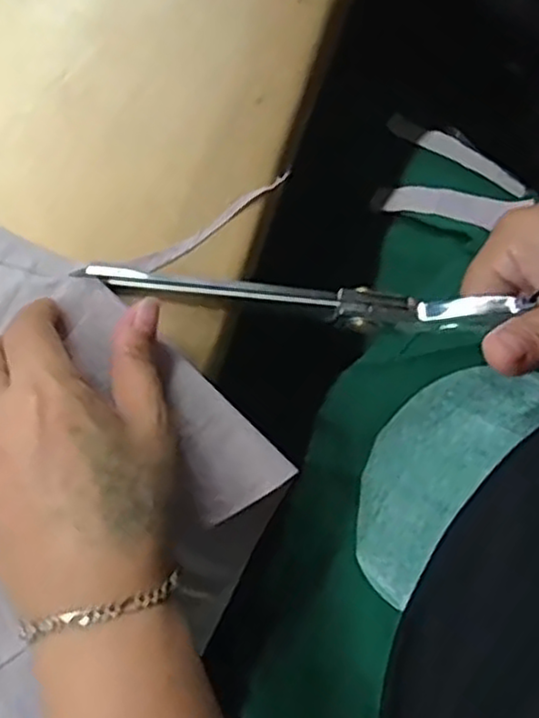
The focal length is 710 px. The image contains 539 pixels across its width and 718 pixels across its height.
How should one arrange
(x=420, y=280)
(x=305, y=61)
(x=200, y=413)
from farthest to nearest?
(x=420, y=280)
(x=305, y=61)
(x=200, y=413)

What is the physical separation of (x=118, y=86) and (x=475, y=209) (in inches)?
8.86

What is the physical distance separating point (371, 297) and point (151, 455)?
0.381ft

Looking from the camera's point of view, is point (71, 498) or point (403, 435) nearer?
point (71, 498)

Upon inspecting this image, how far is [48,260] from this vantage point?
301 mm

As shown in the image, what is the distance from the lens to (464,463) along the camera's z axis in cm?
30.7

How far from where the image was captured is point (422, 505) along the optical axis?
0.311m

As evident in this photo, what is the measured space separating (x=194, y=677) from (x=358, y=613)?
10.0cm

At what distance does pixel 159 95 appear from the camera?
1.018 ft

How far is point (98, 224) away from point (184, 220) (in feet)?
0.126

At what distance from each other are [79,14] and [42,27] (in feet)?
0.062

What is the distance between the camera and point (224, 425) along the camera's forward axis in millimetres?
297

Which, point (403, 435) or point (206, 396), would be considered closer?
point (206, 396)

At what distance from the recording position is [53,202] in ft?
1.002

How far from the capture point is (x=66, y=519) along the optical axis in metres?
0.229

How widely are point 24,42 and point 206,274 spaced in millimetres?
141

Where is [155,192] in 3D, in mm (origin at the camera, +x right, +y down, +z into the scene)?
(-51, -75, 309)

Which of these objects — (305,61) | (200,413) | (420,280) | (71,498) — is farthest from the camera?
(420,280)

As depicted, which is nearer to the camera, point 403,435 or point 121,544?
point 121,544

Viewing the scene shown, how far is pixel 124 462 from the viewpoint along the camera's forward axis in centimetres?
24.0

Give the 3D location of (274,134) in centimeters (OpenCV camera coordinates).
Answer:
(0.2, -10.4, 31.9)

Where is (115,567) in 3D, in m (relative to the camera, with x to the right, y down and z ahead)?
(-0.049, 0.065, 0.230)

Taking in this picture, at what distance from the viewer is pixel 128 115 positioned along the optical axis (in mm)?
309
